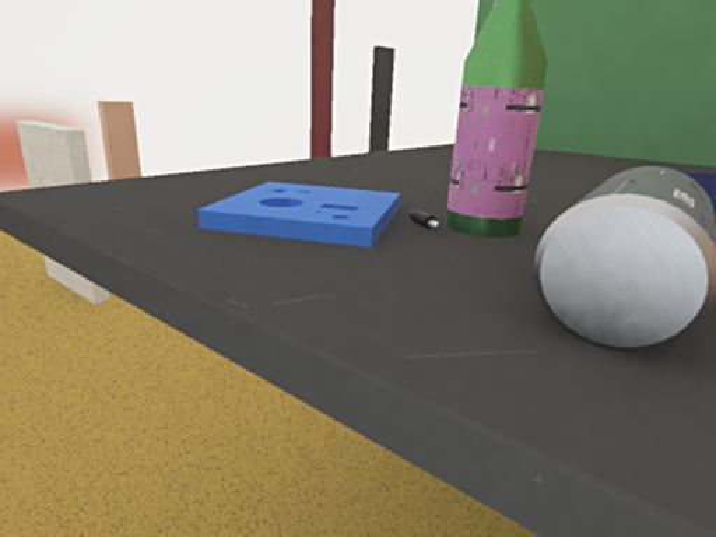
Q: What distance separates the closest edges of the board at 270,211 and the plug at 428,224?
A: 0.015 m
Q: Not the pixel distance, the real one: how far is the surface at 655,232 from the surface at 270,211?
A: 0.245 m
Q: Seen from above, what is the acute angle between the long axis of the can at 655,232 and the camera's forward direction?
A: 34°
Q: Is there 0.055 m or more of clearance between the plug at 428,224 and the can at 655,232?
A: yes
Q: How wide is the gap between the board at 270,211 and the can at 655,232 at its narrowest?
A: 0.119 m
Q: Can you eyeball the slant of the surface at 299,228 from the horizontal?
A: 89°
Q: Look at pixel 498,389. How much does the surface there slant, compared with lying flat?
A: 0°
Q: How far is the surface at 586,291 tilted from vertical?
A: 0°
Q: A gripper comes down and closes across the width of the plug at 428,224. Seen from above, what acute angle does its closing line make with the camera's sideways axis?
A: 25°
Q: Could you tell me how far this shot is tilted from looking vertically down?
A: 70°
